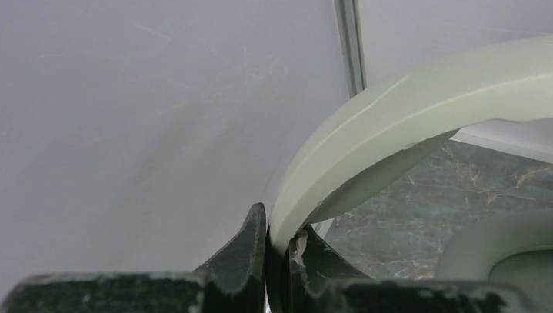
How far does the camera sit from the spot at pixel <421, 182>?
=> 640 millimetres
What's the z-distance of the spot at pixel <479, 57> from the camera?
=> 77 millimetres
Does the spot at pixel <154, 192> or the spot at pixel <365, 151> sit farther from the camera?
=> the spot at pixel <154, 192>
Which is closer to the camera if you compare the spot at pixel <217, 228> and the spot at pixel <165, 201>?
=> the spot at pixel <165, 201>
